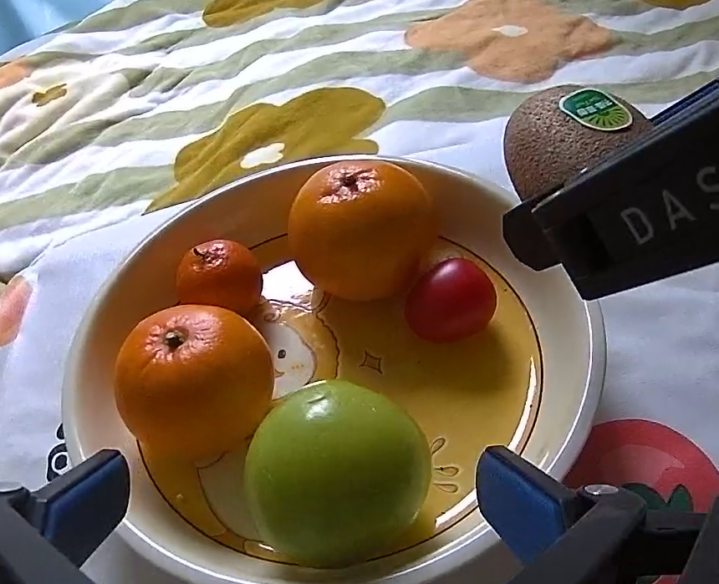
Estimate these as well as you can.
> Distance of the green apple from the lens, in m? Number only.
0.158
> Camera-to-small mandarin range, in m? Number only.
0.244
> Give a pixel on the red tomato, and its distance along the optical axis in m.
x=451, y=299, 0.228 m
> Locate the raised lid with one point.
Not in frame.
> Could you estimate how far the surface at x=496, y=67 is from the camera, in m? Number only.
0.738
> Straight-line distance, the surface at x=680, y=51 to the surface at x=90, y=498, in m? Number only.
0.884
